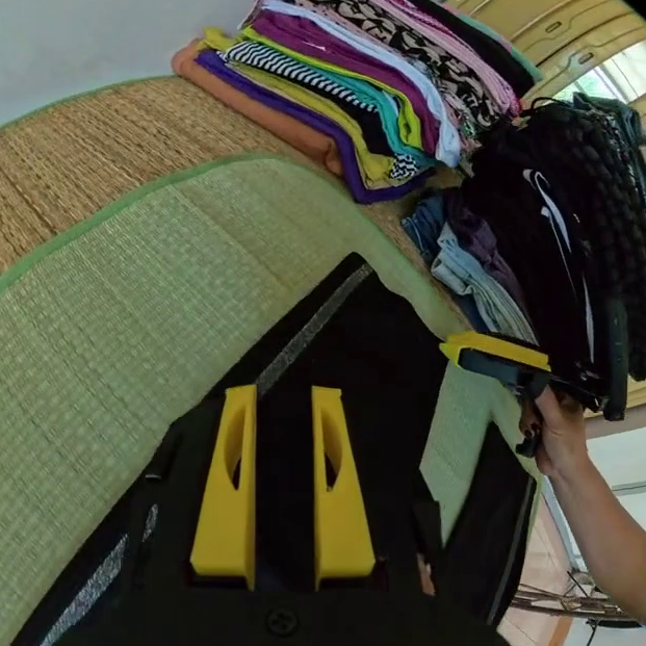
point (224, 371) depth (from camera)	10 inches
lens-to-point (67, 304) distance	8 inches
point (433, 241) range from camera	20 inches
